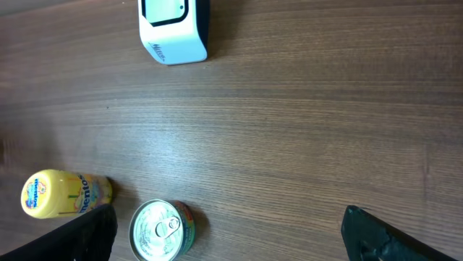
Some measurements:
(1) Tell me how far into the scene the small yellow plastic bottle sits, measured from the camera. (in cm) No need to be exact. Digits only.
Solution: 27
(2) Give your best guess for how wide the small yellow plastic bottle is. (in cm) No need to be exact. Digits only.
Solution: 5
